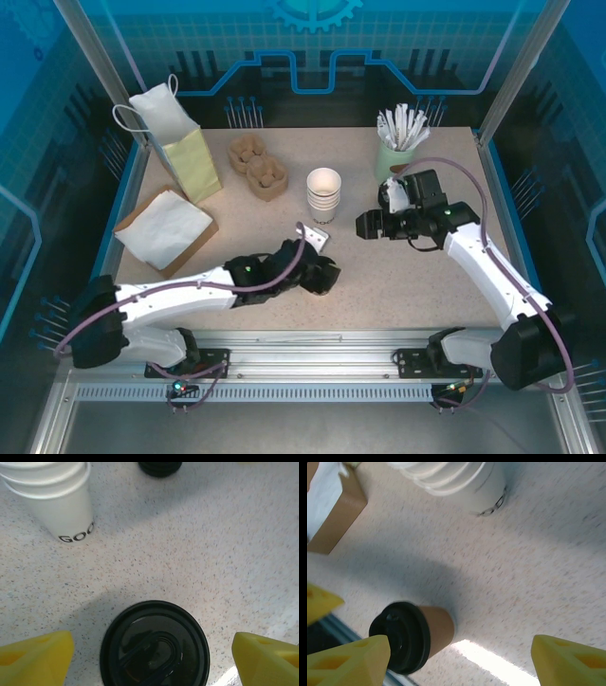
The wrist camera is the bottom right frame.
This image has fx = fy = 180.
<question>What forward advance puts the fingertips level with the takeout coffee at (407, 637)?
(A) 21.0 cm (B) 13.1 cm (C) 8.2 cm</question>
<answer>(C)</answer>
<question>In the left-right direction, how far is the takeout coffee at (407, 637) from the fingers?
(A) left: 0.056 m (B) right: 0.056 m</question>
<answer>(A)</answer>
